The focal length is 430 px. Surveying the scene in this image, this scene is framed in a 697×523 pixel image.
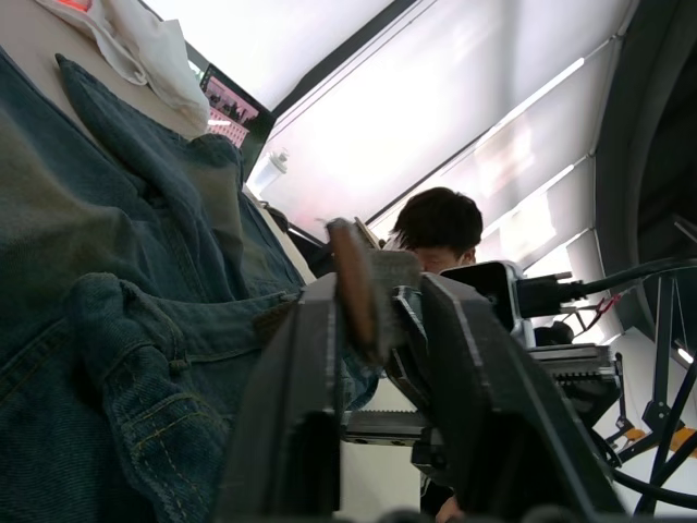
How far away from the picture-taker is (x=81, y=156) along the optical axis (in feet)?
0.93

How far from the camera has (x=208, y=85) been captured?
0.91m

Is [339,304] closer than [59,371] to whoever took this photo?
Yes

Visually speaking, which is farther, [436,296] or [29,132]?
[29,132]

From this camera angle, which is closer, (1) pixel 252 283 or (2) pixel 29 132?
(2) pixel 29 132

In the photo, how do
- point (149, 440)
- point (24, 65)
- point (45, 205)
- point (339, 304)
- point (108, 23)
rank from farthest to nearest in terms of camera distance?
point (108, 23), point (24, 65), point (45, 205), point (149, 440), point (339, 304)

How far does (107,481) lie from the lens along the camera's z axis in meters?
0.14

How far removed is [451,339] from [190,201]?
1.085 ft

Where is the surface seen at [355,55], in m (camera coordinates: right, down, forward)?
(0.038, -0.709, 1.481)

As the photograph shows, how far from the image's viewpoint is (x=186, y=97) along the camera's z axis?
601 mm

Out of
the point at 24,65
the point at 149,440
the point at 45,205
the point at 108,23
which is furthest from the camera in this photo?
the point at 108,23

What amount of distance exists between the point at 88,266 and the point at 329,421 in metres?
0.20

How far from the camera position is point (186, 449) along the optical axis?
152 mm

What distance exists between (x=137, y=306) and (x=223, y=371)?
76 mm

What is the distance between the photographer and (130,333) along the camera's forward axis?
173 mm

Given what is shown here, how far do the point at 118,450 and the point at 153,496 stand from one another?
0.02 metres

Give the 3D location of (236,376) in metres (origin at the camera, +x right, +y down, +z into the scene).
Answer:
(-0.065, 0.070, 0.257)

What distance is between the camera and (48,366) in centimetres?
15.7

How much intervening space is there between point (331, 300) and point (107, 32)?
0.55m

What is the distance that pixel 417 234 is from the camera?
35.63 inches

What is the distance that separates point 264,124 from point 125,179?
914 mm

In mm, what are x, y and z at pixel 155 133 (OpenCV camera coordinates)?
(-199, -132, 447)

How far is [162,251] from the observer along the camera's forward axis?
0.30m
